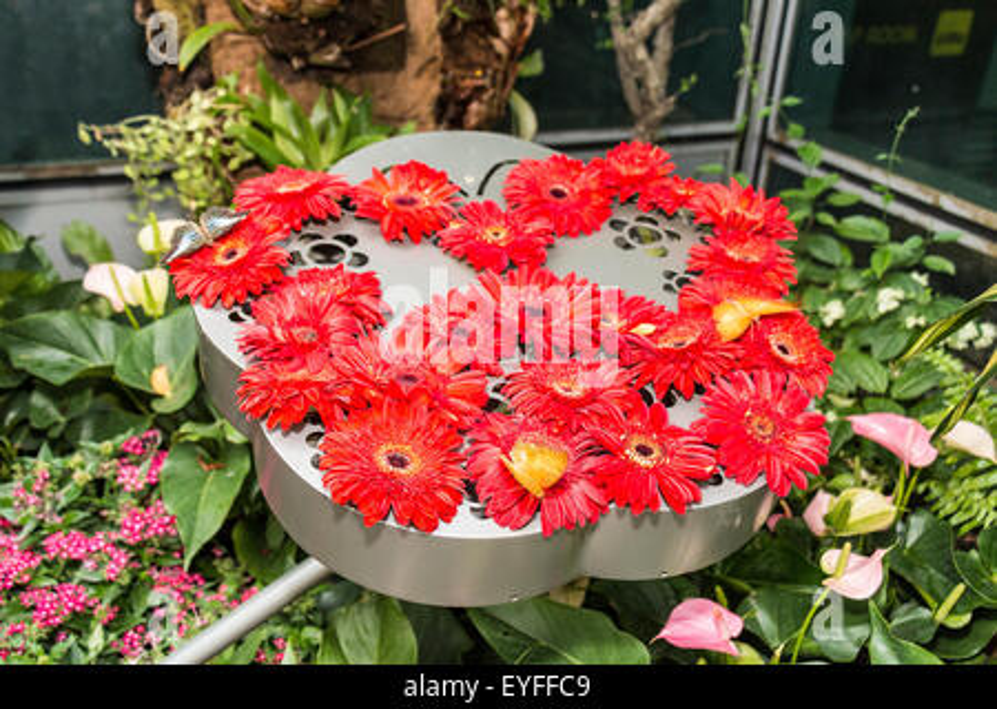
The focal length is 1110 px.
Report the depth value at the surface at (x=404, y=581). Its depth is about 646 millimeters.
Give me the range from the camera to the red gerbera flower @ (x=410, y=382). Looks like 680 millimeters.
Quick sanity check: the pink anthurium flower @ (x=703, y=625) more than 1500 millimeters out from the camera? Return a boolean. False
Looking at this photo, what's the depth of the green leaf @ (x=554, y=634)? Looks like 837 millimeters.
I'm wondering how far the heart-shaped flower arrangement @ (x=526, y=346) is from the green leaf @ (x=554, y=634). Straight line: 238 millimeters.
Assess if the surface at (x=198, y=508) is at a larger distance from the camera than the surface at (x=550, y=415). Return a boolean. True
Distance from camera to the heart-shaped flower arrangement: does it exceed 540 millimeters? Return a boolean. True
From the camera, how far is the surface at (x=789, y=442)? It's roughly 686 millimeters from the lens.
